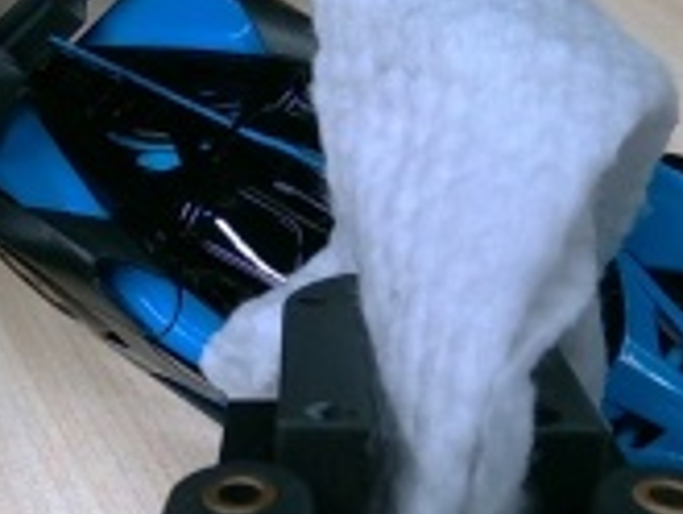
Operator: The white wipe at [469, 143] — depth? Round it.
Robot: 9 centimetres.
Operator: How far is the spot at [556, 474] from me, looking through this camera? Round it.
Robot: 7 centimetres.
Operator: Please determine whether the spot at [420, 163] is closer to the camera than the spot at [80, 362].
Robot: Yes.
Operator: Compute the depth of the spot at [515, 39] in camera coordinates. Round it.
Robot: 9 centimetres.
Operator: For this image, determine the depth of the spot at [254, 221]. Round it.
Robot: 13 centimetres.
Operator: Tell me the distance between the camera and the spot at [229, 275]. Round it.
Robot: 13 centimetres.
Operator: How far away does the spot at [26, 329] sit from the point where this was shot? Round it.
Robot: 16 centimetres.
